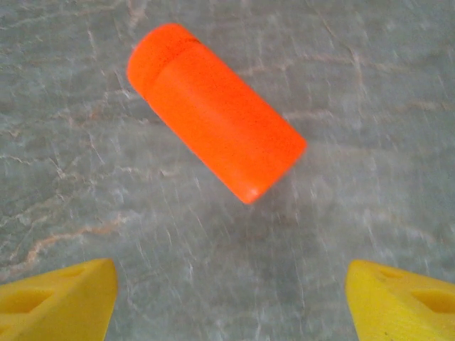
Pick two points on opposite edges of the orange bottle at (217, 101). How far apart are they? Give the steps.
True span ~ 5.0 cm
Edges: (181, 138), (241, 78)
Apparent span = sqrt((241 - 181)**2 + (138 - 78)**2) = 85 px
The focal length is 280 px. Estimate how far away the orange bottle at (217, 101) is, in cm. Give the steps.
Depth = focal length * true span / apparent span = 280 * 5.0 / 85 = 16.5 cm
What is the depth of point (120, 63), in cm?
21.2
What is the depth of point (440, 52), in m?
0.18
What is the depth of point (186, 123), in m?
0.16
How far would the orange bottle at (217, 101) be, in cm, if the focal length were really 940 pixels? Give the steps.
Depth = focal length * true span / apparent span = 940 * 5.0 / 85 = 55.3 cm
